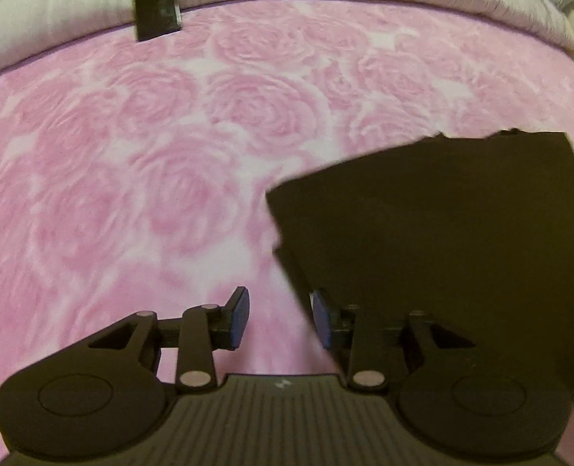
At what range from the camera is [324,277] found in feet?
0.688

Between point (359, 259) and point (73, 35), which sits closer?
point (359, 259)

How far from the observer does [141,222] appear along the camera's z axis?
23.9 centimetres

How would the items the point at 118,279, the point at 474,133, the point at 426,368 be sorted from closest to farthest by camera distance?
the point at 426,368
the point at 118,279
the point at 474,133

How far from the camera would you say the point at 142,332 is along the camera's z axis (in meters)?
0.081

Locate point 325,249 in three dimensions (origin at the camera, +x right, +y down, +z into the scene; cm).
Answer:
(2.9, 1.2, 22.2)

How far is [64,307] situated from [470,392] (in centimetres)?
28.3

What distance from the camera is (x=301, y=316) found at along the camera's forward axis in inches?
8.18

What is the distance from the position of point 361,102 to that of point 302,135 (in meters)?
0.091

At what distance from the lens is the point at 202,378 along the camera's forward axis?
0.204 feet

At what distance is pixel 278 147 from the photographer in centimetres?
27.6

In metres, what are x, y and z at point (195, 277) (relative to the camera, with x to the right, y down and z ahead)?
(-0.070, 0.034, 0.220)

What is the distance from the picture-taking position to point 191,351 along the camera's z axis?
7.5 centimetres

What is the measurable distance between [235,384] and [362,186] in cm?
22.1

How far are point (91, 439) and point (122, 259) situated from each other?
0.698ft

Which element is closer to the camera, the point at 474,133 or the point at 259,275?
the point at 259,275

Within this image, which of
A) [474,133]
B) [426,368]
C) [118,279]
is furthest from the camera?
[474,133]

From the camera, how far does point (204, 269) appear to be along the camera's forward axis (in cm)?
22.3

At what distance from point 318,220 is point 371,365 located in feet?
0.570

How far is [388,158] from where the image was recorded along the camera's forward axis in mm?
272

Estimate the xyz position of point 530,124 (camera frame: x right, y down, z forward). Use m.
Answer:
(0.394, -0.176, 0.337)

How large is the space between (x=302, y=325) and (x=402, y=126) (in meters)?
0.239

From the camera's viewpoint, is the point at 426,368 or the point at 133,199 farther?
the point at 133,199
